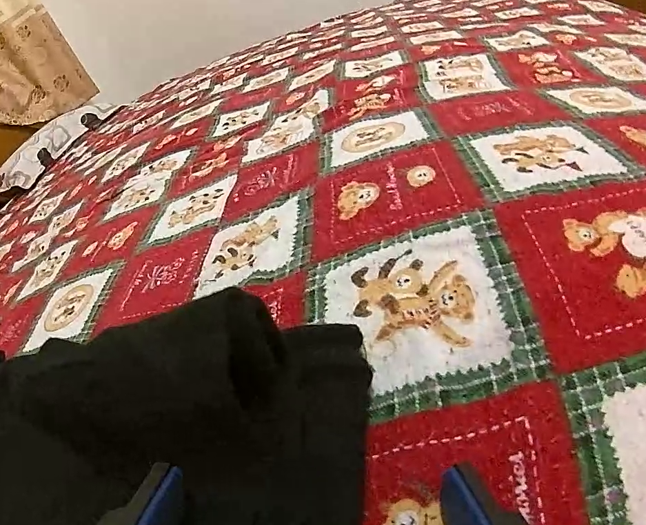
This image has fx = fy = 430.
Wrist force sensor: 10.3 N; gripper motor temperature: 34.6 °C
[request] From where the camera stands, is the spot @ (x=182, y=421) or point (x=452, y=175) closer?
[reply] The spot @ (x=182, y=421), by the look of it.
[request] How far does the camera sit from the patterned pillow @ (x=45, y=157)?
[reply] The camera is 1041 mm from the patterned pillow @ (x=45, y=157).
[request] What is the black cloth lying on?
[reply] A patchwork-patterned bed cover
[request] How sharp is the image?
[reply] The image is somewhat soft and grainy, though the nearby pattern is still clear.
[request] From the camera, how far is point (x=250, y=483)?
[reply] Looks like 121 mm.
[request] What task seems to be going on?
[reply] Handling or folding a dark cloth
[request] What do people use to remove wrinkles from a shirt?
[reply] An iron
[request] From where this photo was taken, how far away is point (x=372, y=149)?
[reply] Its depth is about 310 mm.
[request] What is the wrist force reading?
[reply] The wrist force sensor reads 10.3 N.
